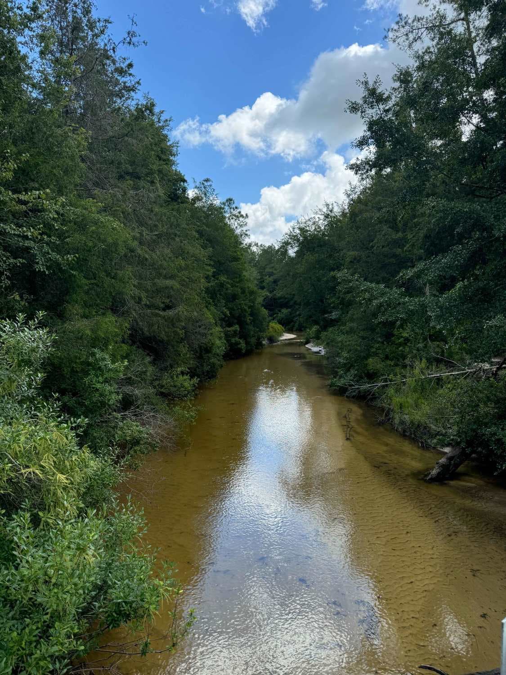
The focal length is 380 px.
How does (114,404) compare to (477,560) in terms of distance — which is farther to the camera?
(114,404)

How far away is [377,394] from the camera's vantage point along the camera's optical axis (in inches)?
557

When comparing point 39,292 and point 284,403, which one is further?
point 284,403

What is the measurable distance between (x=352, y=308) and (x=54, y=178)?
14.3 meters

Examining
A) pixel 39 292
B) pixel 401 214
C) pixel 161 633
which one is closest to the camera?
pixel 161 633

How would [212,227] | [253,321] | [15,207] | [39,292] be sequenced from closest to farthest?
[15,207]
[39,292]
[212,227]
[253,321]

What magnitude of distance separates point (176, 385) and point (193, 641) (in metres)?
7.58

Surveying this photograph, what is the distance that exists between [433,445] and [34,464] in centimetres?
957

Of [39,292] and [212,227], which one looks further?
[212,227]

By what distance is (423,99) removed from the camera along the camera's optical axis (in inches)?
343

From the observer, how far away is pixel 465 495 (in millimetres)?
7871

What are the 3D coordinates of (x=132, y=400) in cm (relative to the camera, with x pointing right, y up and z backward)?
(-292, -152, -923)

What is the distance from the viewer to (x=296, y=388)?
18.6 metres

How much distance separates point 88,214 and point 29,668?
6919 mm

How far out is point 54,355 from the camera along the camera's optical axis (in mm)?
6316

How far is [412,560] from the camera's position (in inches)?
233

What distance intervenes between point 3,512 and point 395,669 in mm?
4300

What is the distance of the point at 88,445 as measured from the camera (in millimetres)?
6625

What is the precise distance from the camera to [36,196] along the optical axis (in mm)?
6340

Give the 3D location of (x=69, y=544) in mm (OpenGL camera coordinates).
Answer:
(-1435, -1615, -2975)

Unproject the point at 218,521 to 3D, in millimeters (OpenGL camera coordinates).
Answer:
(-633, -3411, -7062)

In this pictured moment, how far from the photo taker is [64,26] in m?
10.5

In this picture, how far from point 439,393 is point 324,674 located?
24.8ft
